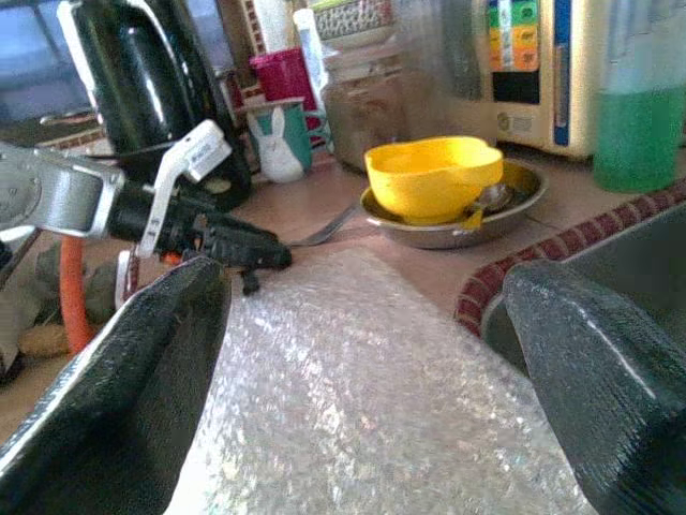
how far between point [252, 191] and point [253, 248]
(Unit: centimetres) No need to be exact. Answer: Approximately 27 centimetres
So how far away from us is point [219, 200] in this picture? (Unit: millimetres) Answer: Approximately 534 millimetres
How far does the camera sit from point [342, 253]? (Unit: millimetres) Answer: Approximately 348 millimetres
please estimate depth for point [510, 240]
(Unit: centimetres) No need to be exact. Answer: Approximately 34 centimetres
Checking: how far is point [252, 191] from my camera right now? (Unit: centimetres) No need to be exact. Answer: Approximately 61 centimetres
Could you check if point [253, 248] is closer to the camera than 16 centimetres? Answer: No
